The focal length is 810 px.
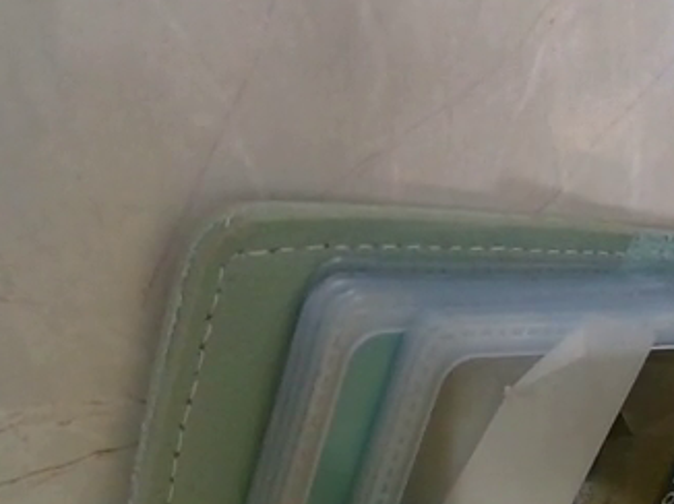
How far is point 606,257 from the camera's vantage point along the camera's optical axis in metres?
0.10

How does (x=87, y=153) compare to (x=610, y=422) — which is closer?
(x=87, y=153)

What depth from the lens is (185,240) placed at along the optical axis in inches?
2.84

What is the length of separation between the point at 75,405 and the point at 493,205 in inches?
1.84

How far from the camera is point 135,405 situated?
7.7 centimetres

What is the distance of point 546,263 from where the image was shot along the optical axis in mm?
94

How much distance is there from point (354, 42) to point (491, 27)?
15 mm

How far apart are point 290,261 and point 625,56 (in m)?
0.04

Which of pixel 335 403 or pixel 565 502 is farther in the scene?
pixel 565 502

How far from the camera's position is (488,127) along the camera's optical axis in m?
0.08

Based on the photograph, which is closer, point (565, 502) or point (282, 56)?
point (282, 56)

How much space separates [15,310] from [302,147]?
27 millimetres

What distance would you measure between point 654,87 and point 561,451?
0.143 ft

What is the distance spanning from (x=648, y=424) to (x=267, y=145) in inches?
2.32

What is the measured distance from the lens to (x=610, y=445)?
0.09 m

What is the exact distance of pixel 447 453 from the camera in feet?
0.27

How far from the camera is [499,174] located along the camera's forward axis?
0.284 feet

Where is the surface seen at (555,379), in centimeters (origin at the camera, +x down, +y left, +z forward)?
(1.4, -2.3, 8.4)

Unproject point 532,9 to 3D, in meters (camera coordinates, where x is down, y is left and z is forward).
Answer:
(-0.024, -0.019, 0.079)

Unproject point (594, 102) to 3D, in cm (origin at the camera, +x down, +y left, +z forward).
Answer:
(-1.7, -2.9, 8.9)

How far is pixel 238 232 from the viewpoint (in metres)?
0.07
